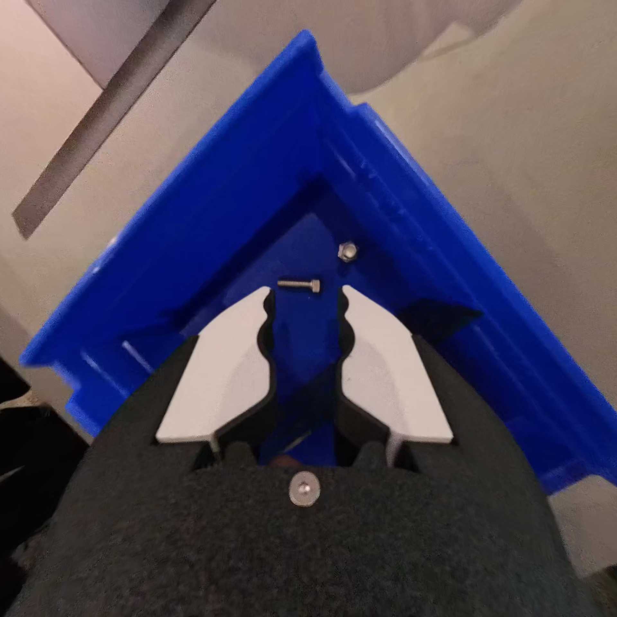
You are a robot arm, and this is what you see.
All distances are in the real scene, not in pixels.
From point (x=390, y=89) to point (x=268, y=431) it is 23.3 cm.
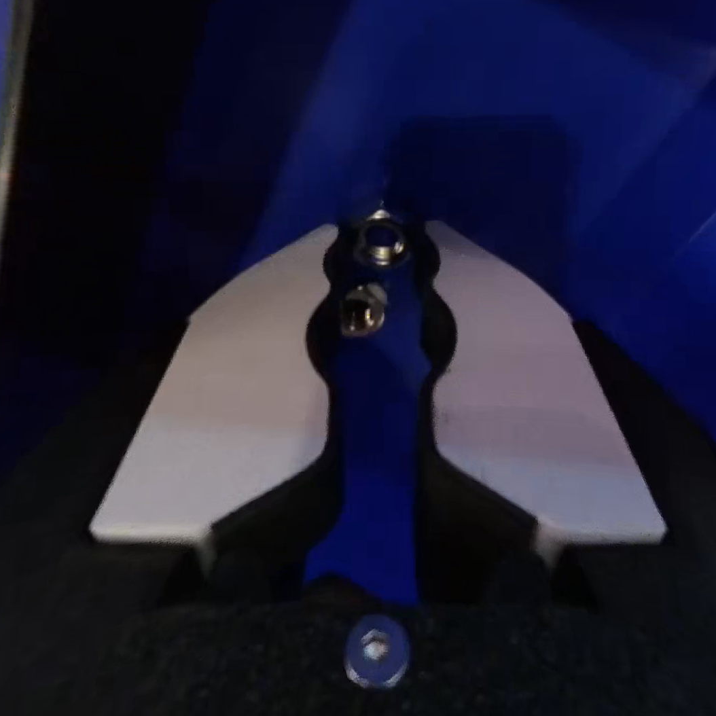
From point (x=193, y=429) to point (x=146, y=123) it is 6.4 cm.
